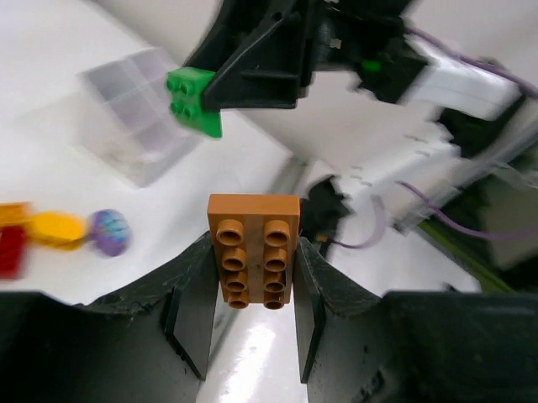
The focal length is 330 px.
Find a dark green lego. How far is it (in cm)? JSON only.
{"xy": [187, 83], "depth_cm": 22.1}
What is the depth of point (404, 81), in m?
0.342
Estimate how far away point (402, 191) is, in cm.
87.8
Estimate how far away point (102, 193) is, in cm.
51.8
